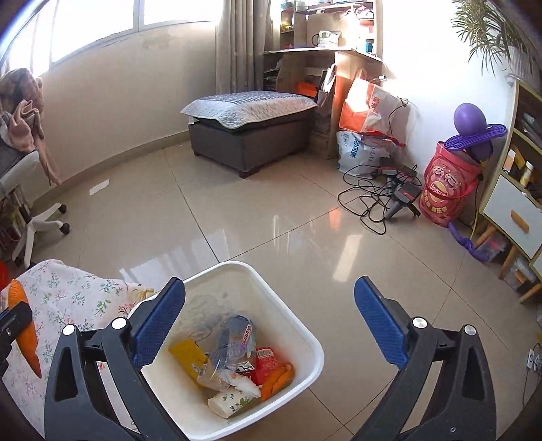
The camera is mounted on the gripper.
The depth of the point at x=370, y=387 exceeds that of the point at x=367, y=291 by 10 inches.
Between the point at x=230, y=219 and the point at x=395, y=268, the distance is 25 inches.
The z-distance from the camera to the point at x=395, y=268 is 24 inches.
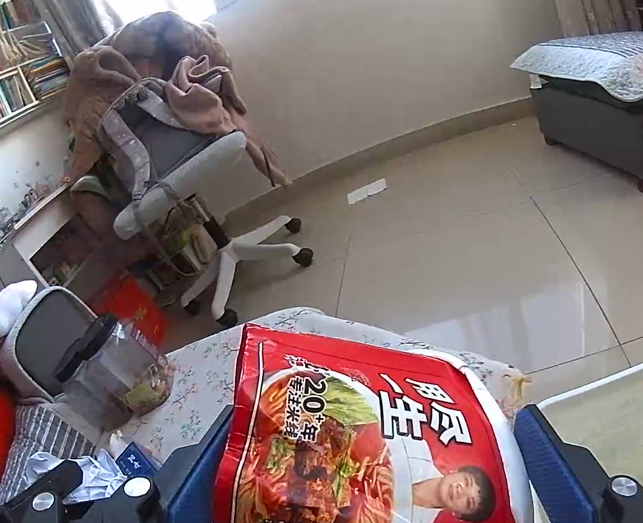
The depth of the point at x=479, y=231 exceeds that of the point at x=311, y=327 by 17 inches.
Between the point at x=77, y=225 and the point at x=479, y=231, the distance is 65 inches.
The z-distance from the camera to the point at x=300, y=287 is 46 inches.
